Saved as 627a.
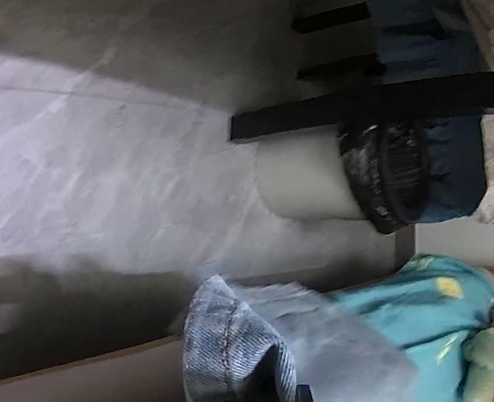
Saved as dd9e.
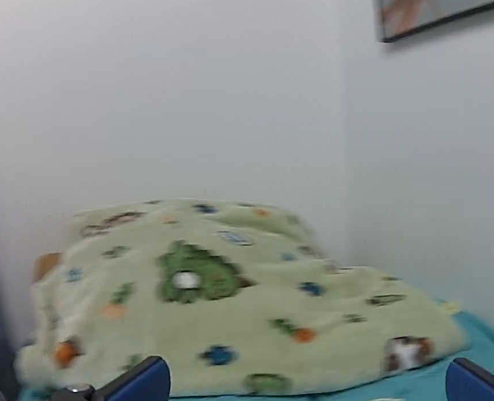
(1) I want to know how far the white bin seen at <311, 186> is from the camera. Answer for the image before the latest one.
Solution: Close to 76.2 cm.
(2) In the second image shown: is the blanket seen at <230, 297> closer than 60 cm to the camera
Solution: no
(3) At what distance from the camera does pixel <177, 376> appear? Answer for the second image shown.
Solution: It's about 67.0 cm away.
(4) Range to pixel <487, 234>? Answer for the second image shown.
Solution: It's 85.0 cm away.
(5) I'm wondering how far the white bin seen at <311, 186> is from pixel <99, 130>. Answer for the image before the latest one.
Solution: ~35.8 cm
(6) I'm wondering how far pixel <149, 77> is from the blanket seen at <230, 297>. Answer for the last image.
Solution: Roughly 77.3 cm in a straight line.
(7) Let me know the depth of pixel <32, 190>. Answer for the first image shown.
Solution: Estimated at 52.7 cm.
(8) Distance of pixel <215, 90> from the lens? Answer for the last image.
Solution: Close to 130.9 cm.
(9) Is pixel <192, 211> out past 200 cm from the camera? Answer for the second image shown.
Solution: no
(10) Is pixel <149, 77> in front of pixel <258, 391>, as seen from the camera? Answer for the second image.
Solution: no
